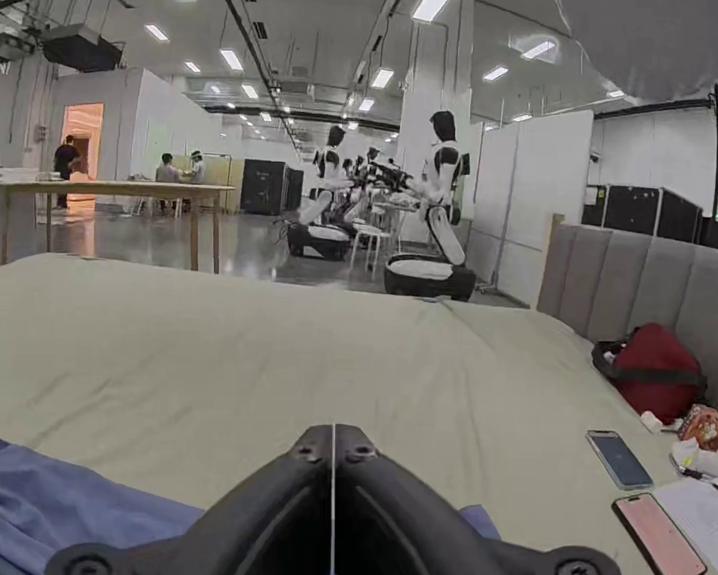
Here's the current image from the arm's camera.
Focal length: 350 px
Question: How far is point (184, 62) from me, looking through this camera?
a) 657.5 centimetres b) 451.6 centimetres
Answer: a) 657.5 centimetres

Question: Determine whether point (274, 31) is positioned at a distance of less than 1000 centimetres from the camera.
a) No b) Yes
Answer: b) Yes

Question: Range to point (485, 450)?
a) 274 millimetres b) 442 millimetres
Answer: b) 442 millimetres

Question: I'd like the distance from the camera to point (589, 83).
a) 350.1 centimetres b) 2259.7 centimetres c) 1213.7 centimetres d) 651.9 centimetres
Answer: d) 651.9 centimetres

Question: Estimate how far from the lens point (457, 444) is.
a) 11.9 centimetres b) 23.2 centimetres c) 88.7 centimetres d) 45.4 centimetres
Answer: d) 45.4 centimetres

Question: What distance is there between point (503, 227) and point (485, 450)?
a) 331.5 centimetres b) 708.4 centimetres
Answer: a) 331.5 centimetres

